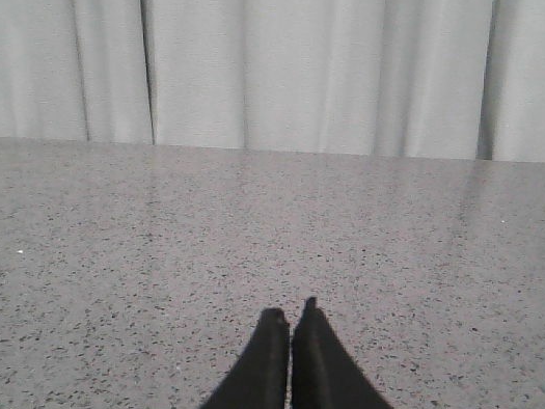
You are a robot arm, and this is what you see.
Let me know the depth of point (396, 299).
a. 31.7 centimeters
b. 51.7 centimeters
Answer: a. 31.7 centimeters
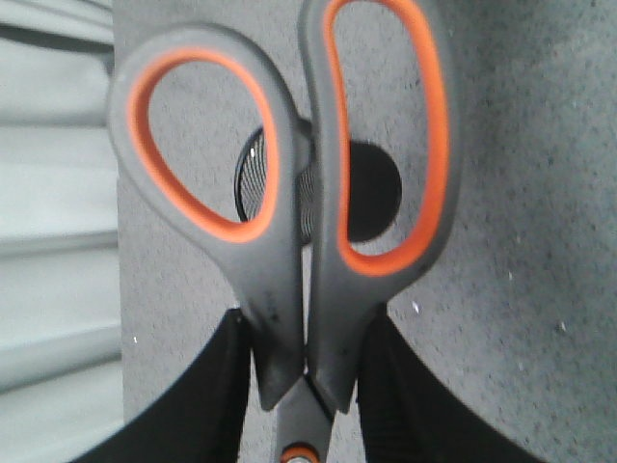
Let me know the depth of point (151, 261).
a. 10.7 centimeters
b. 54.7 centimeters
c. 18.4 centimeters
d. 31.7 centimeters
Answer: b. 54.7 centimeters
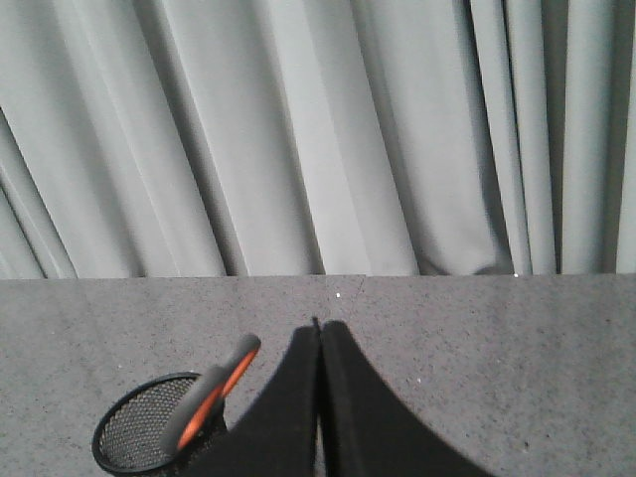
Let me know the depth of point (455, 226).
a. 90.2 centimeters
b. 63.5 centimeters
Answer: b. 63.5 centimeters
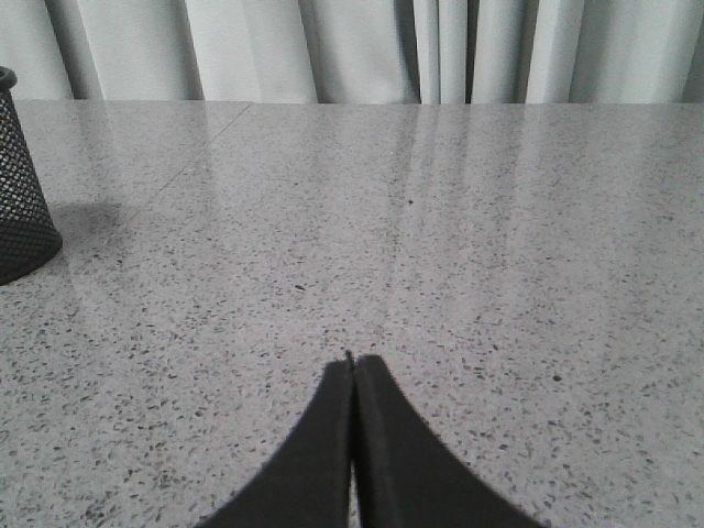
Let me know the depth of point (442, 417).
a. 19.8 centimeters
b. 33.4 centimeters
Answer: a. 19.8 centimeters
